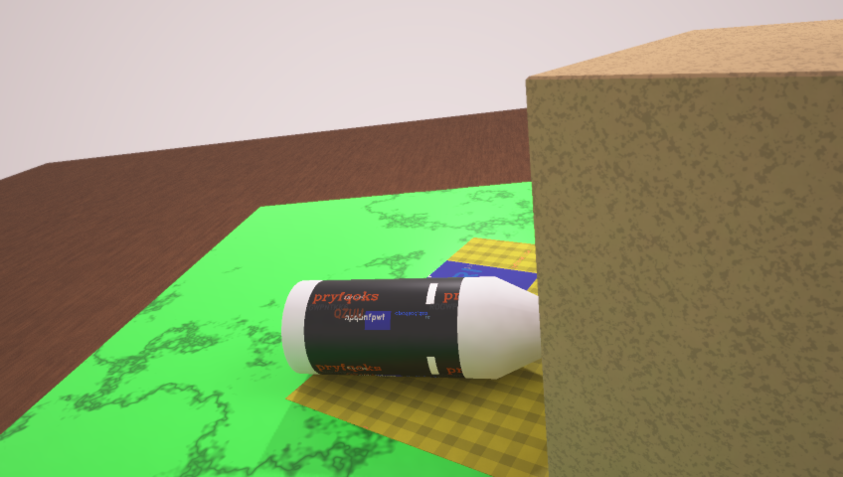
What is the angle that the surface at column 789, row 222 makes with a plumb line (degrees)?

0

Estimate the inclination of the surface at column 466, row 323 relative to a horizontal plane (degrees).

54

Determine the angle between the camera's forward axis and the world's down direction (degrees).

68

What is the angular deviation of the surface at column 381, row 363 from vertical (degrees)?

12

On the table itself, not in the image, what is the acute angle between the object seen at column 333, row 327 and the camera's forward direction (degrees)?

74

